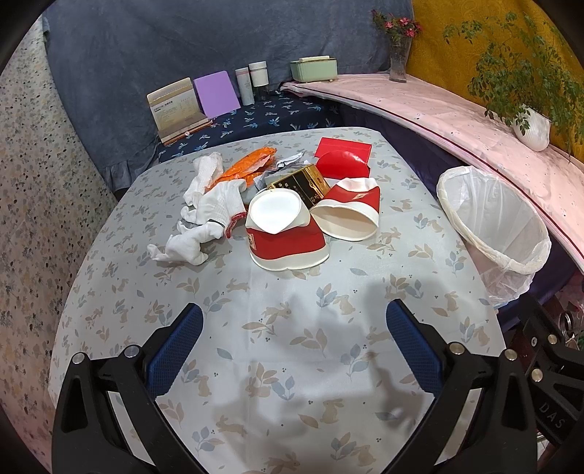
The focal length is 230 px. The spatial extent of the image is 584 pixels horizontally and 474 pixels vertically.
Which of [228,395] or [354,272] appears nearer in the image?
[228,395]

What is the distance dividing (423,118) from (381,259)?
43.8 cm

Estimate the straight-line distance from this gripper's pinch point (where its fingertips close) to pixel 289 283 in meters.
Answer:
0.113

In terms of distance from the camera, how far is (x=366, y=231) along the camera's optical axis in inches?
10.03

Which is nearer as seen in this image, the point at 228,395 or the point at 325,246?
the point at 228,395

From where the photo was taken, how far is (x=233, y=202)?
285mm

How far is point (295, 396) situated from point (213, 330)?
10.9 cm

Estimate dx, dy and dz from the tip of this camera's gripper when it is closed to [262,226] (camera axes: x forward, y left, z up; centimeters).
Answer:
(6.5, 2.6, 4.4)

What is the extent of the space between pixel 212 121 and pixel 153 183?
48.5cm

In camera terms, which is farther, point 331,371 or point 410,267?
point 410,267

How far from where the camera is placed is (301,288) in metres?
0.236

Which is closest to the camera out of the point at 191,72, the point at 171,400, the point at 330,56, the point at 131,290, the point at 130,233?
the point at 171,400

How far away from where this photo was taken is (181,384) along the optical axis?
170 millimetres

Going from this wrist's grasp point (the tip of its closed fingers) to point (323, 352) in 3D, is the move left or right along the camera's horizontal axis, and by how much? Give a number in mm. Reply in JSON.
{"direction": "right", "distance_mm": 29}

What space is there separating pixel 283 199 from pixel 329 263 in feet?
0.308

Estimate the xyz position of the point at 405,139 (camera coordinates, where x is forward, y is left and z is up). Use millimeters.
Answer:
(640, -380, 327)

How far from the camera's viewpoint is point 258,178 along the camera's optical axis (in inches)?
12.07

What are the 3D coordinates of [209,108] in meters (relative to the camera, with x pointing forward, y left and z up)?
(0.827, 0.368, 0.565)

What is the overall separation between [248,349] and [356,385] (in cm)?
10.7

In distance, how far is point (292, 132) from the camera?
0.519m

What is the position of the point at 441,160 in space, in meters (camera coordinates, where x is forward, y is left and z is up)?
(0.541, -0.448, 0.231)

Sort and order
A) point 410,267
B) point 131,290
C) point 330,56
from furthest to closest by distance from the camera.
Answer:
1. point 330,56
2. point 131,290
3. point 410,267

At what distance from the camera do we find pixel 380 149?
1.365 ft

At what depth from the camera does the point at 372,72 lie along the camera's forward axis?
1004 mm

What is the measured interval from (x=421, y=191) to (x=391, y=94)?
59.3cm

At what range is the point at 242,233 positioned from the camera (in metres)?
0.304

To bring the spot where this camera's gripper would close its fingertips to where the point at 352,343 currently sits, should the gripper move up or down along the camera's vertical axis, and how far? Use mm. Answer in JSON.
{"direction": "down", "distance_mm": 65}
